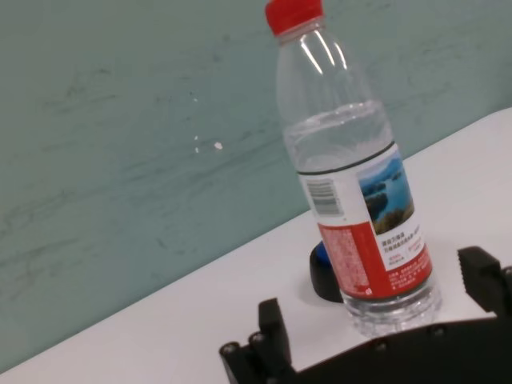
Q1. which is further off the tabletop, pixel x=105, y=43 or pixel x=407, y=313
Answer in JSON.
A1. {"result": "pixel x=105, y=43"}

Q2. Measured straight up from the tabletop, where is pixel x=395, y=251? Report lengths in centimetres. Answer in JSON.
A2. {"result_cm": 6.8}

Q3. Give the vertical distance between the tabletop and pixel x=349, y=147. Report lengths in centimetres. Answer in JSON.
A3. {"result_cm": 13.8}

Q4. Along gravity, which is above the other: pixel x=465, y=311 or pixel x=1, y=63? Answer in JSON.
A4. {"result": "pixel x=1, y=63"}

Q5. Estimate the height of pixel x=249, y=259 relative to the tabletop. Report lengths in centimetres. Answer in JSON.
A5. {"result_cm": 0.0}

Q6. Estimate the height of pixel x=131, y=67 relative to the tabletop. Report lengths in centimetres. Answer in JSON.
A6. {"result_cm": 23.6}

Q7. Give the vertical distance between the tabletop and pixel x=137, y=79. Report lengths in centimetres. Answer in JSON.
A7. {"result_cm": 22.3}

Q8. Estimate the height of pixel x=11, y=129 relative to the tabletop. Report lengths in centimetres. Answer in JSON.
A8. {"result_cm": 21.8}

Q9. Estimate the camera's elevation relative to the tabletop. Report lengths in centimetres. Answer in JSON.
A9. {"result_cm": 20.4}

